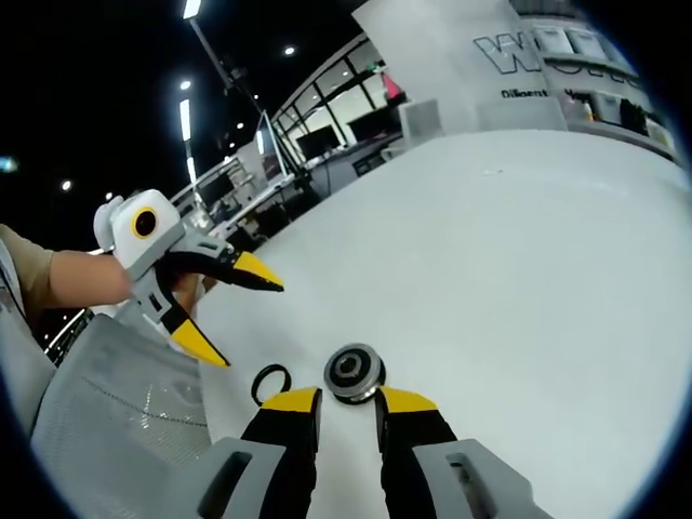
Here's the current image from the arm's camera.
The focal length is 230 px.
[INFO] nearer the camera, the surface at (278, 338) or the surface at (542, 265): the surface at (542, 265)
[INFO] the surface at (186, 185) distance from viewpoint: 135.4 inches
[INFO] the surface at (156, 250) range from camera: 6.3 inches
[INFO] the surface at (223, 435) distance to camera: 6.1 inches
